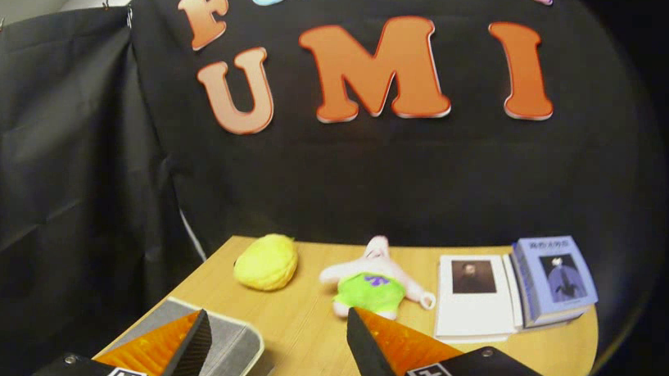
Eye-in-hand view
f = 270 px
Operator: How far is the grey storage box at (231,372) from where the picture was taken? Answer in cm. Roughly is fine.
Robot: 26 cm
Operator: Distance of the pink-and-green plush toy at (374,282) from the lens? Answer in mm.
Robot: 487 mm
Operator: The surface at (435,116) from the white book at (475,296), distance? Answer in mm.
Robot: 521 mm
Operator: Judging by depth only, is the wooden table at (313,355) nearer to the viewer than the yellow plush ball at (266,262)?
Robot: yes
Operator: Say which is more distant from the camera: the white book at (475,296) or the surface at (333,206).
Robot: the surface at (333,206)
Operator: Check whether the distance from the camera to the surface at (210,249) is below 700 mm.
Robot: no
